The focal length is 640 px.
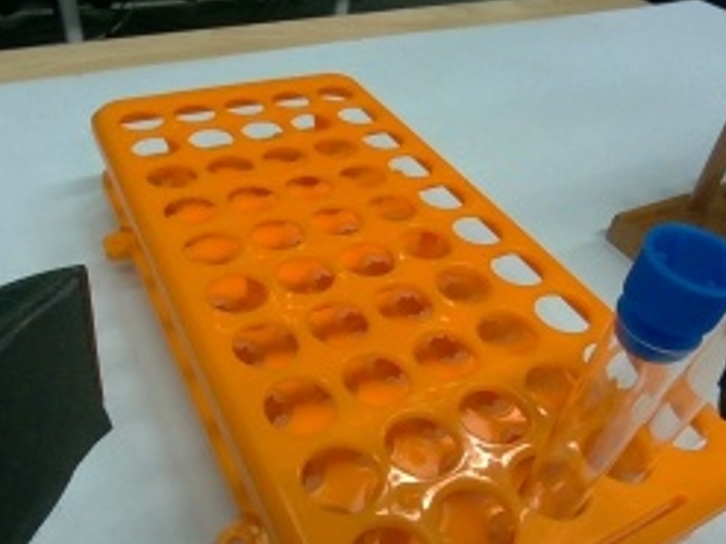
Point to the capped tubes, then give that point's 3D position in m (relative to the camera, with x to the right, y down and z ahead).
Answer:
(680, 292), at (0.047, 0.003, 0.096)

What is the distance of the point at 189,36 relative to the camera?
0.498 m

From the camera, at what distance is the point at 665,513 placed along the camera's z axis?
0.500 ft

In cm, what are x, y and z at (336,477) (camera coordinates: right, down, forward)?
(-0.6, 5.0, 15.4)

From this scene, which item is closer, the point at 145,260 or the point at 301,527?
the point at 301,527

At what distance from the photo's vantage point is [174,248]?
7.97 inches

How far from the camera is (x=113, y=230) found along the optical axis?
0.281 meters

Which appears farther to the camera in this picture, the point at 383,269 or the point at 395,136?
the point at 395,136

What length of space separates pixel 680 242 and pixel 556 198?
0.245m

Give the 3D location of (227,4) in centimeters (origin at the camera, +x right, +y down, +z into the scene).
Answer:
(-46.0, -90.9, 214.9)

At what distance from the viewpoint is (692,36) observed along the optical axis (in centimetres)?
56.2

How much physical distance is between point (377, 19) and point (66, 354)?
0.549m

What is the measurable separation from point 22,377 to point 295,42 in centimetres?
48.4

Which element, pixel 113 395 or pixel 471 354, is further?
pixel 113 395

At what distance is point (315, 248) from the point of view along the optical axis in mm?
211

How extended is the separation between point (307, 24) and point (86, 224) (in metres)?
0.333

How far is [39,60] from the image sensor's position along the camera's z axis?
0.439 m

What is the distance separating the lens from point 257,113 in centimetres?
27.7
